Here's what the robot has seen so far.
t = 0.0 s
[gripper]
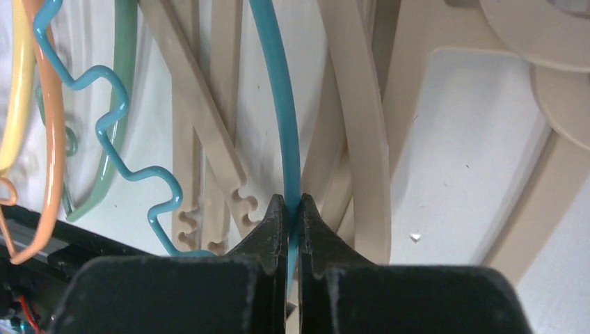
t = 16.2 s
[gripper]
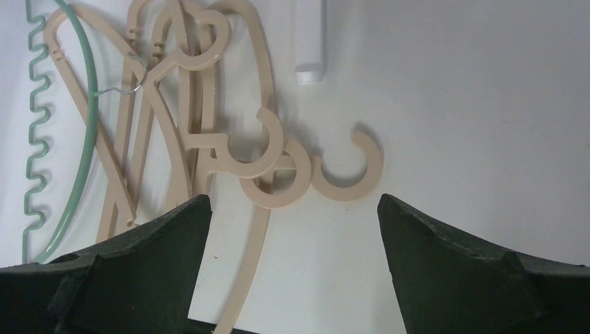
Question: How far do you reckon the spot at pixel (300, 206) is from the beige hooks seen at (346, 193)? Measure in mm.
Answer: Best guess: 51 mm.

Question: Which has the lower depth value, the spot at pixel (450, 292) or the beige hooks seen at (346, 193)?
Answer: I'd say the spot at pixel (450, 292).

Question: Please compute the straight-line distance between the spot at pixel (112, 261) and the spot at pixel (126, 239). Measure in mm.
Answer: Best guess: 21 mm.

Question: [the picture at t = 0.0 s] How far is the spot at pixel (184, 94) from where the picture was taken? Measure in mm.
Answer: 169 mm from the camera.

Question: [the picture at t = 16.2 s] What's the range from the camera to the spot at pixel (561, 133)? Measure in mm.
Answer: It's about 291 mm away.

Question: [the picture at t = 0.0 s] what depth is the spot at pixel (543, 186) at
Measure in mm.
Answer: Close to 131 mm.

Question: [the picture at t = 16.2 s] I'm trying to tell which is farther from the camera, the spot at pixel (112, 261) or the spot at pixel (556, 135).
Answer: That's the spot at pixel (556, 135).

